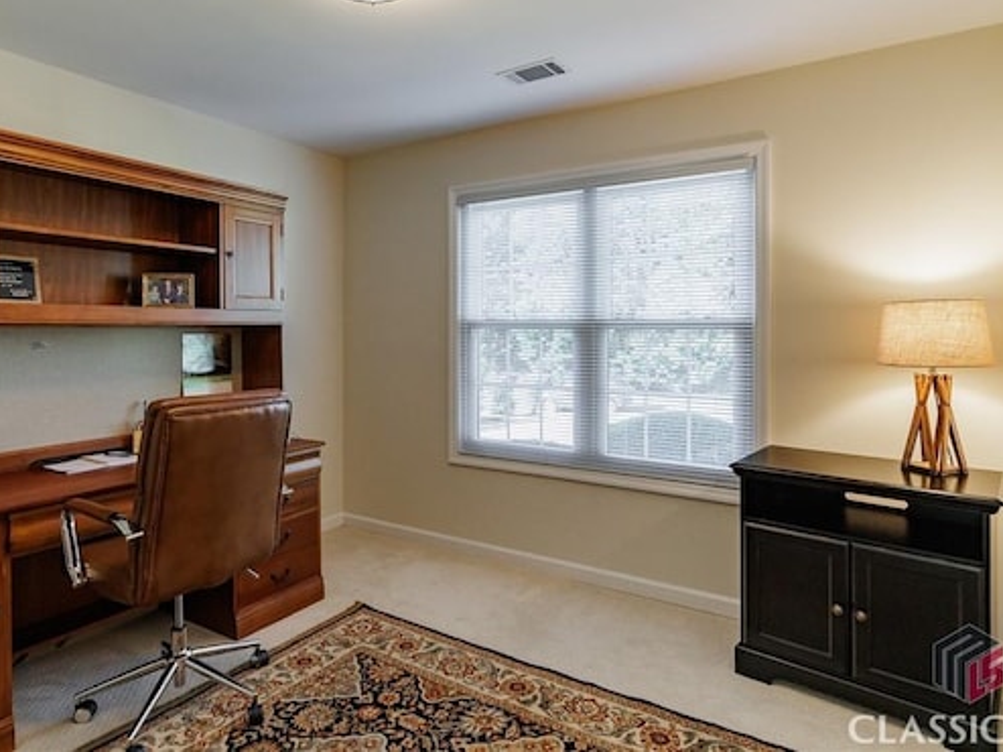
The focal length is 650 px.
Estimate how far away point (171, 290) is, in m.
3.225
